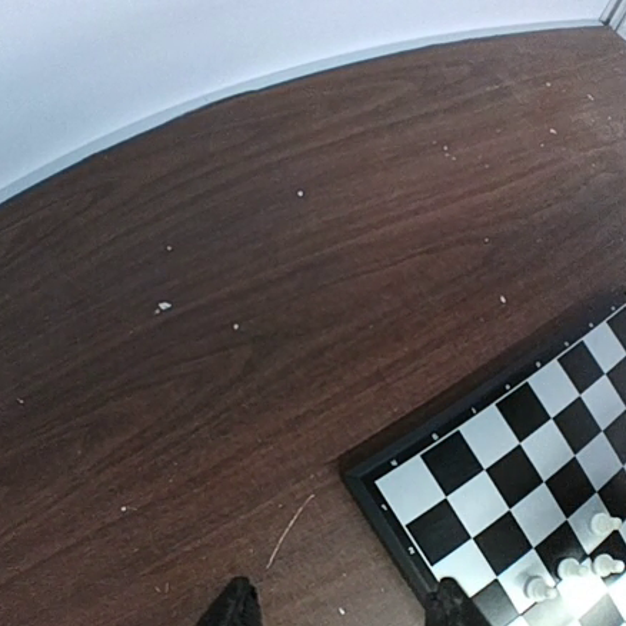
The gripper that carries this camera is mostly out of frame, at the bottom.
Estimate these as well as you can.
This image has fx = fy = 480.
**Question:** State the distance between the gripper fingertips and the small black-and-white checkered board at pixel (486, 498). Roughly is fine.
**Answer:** 219 millimeters

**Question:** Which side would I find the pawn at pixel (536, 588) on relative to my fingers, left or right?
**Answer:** Right

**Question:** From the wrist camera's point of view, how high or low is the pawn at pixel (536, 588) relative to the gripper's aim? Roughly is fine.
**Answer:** Down by 163 millimeters

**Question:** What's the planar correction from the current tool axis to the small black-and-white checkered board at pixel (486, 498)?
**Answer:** Right by 91 millimeters, down by 116 millimeters

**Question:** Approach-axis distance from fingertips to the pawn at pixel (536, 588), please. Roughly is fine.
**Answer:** 120 millimeters

